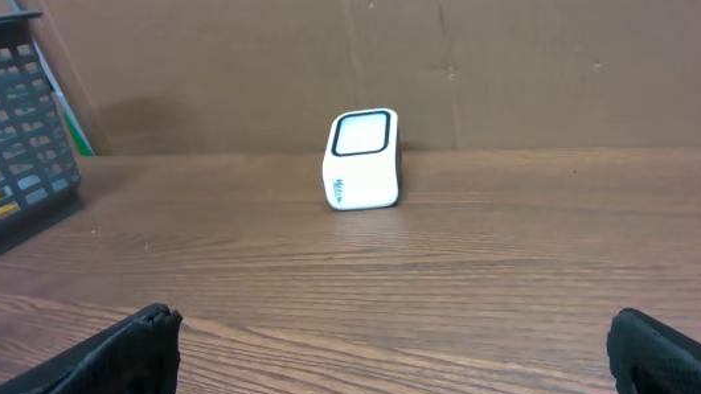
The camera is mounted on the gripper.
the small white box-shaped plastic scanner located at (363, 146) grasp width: 9 cm
